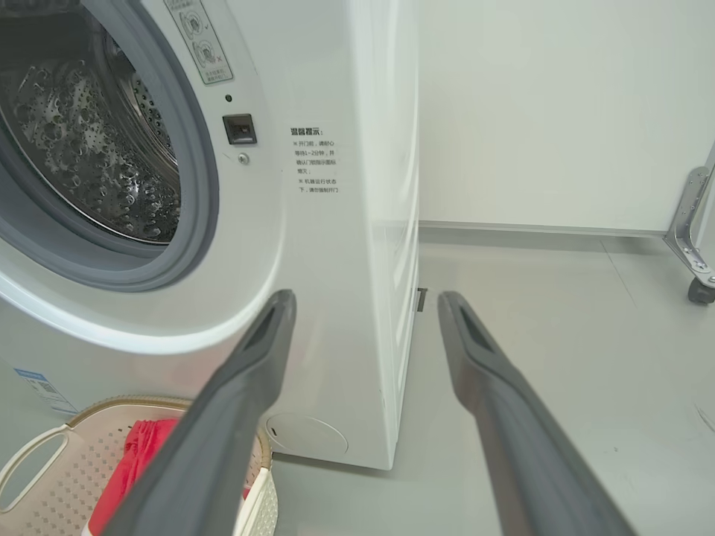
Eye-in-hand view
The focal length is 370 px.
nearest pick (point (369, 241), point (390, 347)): point (369, 241)
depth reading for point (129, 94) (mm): 681
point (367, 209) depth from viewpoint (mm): 271
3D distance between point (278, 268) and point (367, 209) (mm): 96
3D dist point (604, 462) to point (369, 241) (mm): 487
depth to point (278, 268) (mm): 313
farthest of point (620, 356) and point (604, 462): point (620, 356)
